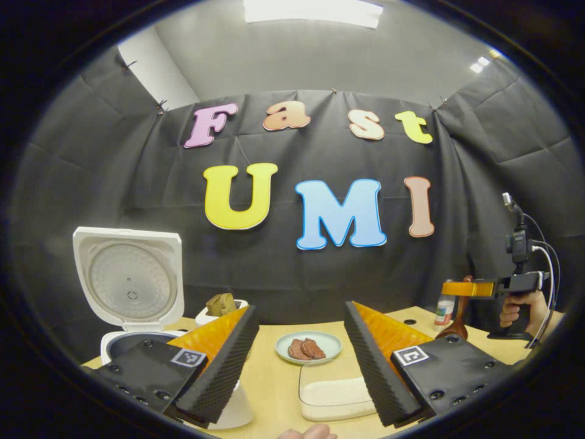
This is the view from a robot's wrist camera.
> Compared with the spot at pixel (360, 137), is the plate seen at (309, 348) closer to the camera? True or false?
True.
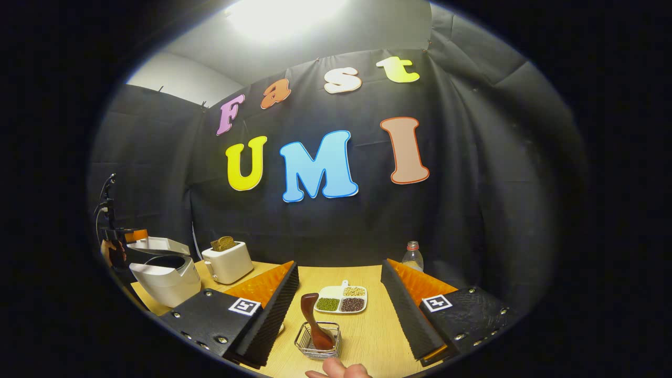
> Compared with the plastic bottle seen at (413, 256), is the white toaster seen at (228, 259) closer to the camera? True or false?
False.
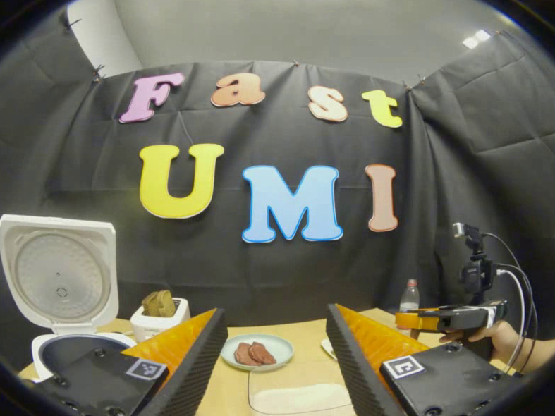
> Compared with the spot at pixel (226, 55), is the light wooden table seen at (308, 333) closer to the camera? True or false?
True.
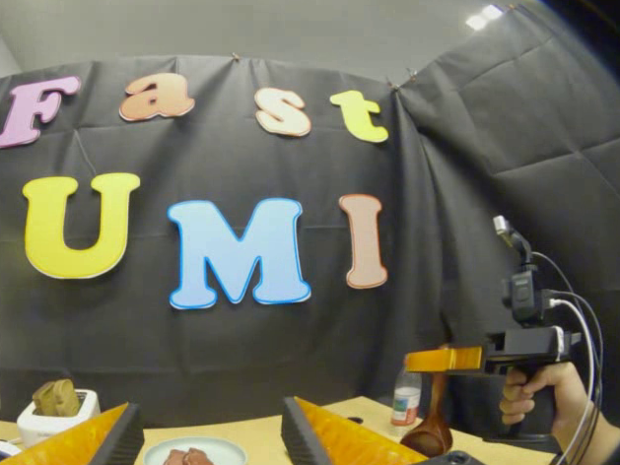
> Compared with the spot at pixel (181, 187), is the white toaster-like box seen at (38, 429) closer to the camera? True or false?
True.
